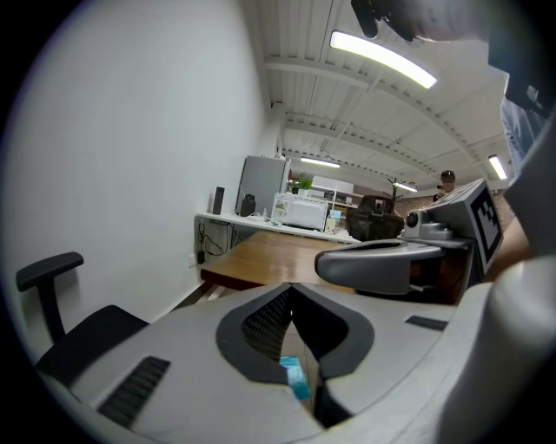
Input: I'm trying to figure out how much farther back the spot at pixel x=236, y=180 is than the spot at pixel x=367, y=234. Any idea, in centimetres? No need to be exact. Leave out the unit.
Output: 36
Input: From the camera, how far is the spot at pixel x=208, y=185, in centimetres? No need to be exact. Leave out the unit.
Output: 91
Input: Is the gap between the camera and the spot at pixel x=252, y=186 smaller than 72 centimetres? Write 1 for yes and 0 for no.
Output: 0
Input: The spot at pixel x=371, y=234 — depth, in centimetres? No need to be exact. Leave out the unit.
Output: 103
